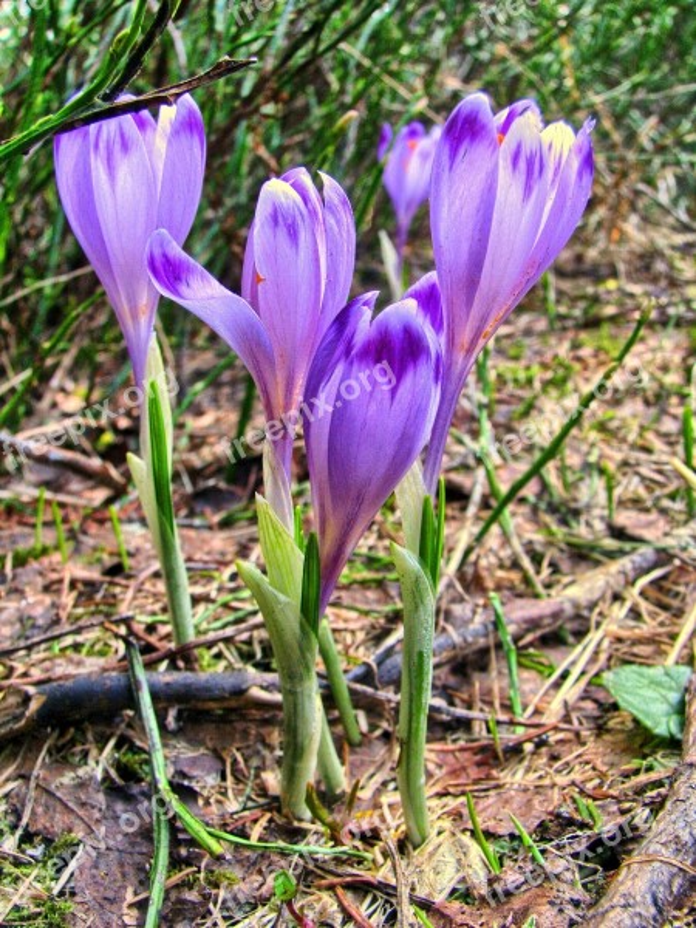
What's the real length of the purple crocus flower located at x=497, y=226, longest dimension? (in mm) Number only.
61
How much does the flower stem located at x=413, y=690 measure along its longest side? (in mm) Number only.
49
What's the straight distance from the flower stem located at x=413, y=690 over to the purple crocus flower located at x=497, y=226? (in mm) Number only.
80
Estimate the distance between the camera and the flower stem located at x=413, y=690. (in mm) Number only.
223
